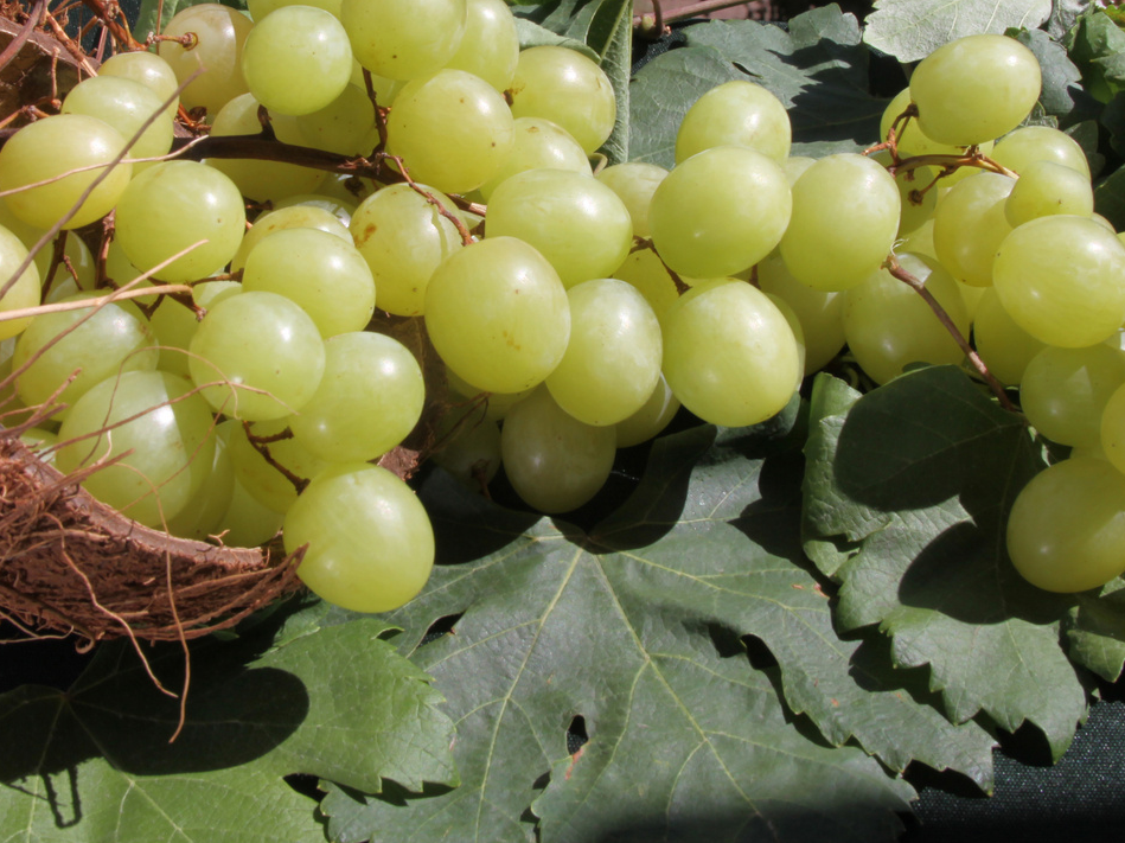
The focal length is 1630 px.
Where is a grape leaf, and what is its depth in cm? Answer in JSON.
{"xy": [948, 551], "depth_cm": 28.3}
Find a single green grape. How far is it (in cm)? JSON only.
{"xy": [139, 444], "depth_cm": 23.5}
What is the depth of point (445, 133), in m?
0.28
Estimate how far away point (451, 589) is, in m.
0.28
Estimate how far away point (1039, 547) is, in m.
0.28
